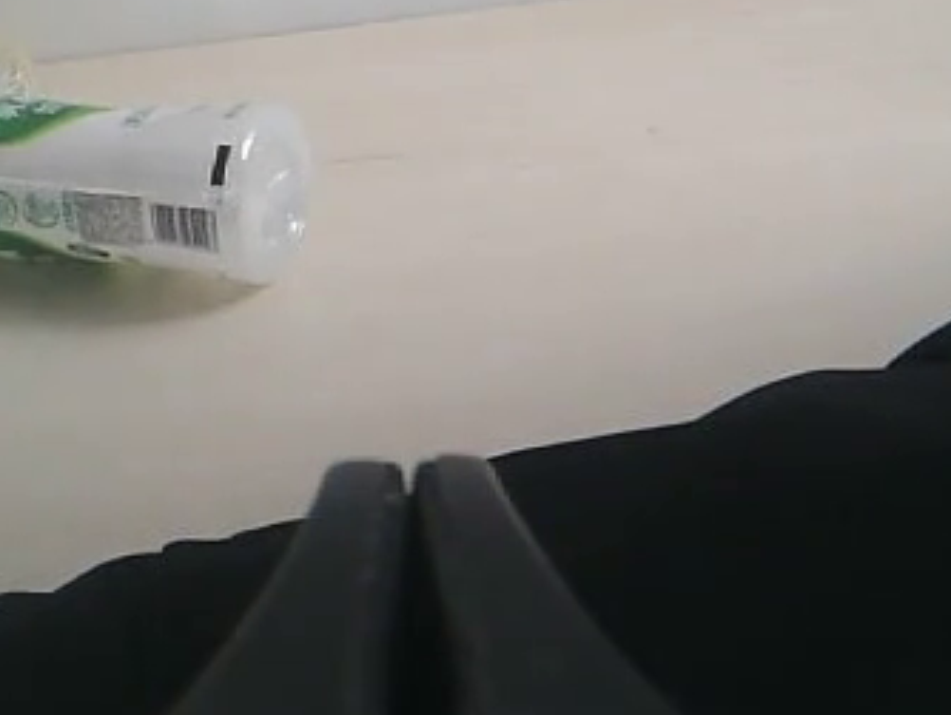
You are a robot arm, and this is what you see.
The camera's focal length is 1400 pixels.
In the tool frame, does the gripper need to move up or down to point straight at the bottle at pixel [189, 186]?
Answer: In the gripper's own frame, pointing straight at the bottle at pixel [189, 186] requires the gripper to move down.
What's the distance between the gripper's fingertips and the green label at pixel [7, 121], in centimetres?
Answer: 39.3 centimetres away.
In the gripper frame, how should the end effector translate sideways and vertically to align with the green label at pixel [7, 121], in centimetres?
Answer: It's 13.0 centimetres left and 7.9 centimetres down in the gripper's frame.
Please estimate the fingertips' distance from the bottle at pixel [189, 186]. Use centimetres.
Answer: Around 32.8 centimetres, I'd say.
